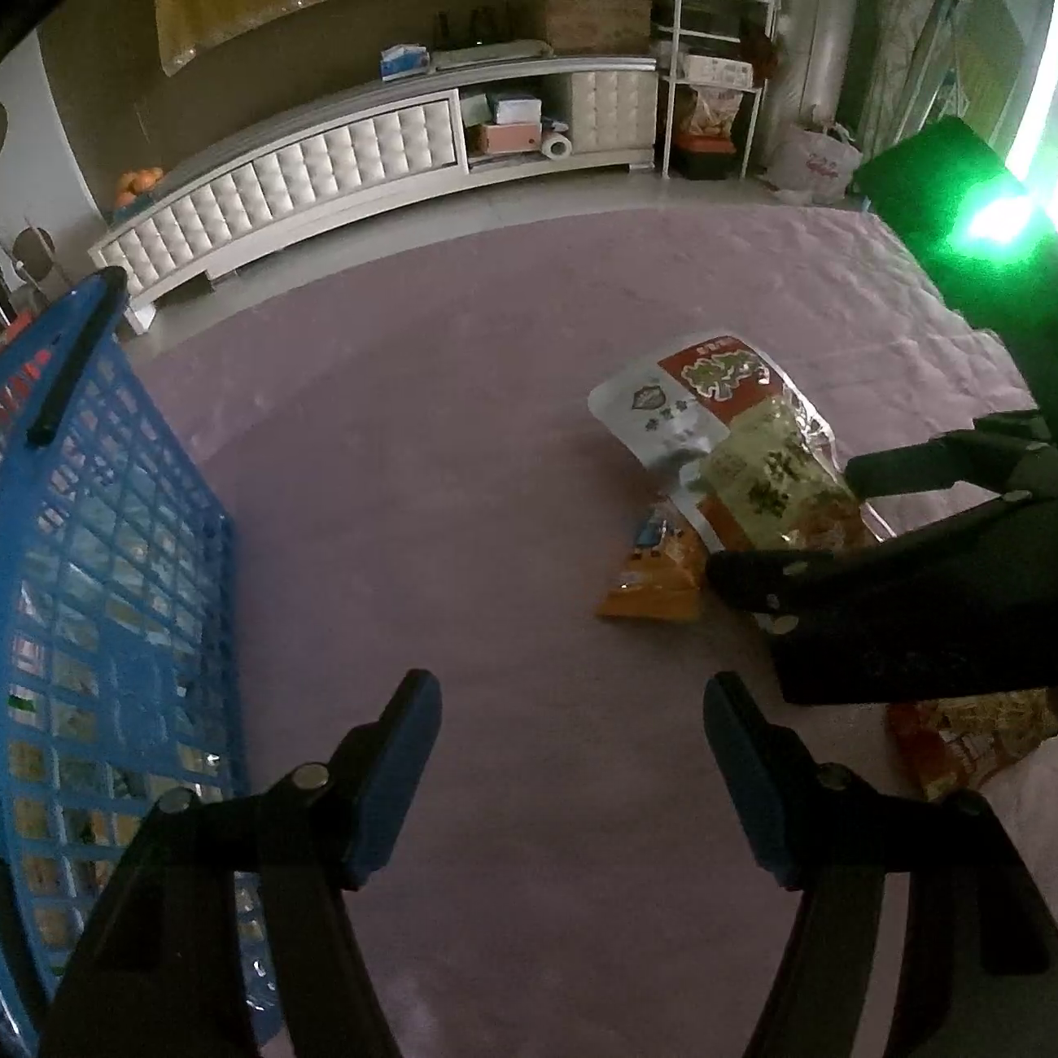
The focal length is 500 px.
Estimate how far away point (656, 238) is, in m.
0.278
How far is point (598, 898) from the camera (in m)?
0.125
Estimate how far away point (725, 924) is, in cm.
11.8
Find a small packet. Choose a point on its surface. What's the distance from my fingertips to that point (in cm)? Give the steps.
Where the fingertips would meet: pixel (568, 675), depth: about 13.1 cm
Small packet: pixel (658, 582), depth: about 16.0 cm
Forward = object depth - fingertip depth = 16.0 - 13.1 = 2.9 cm
Right of the fingertips: about 2.9 cm
Down from the fingertips: about -2.3 cm
Straight-line distance = sqrt(forward^2 + right^2 + down^2) = sqrt(2.9^2 + 2.9^2 + (-2.3)^2) = 4.7 cm
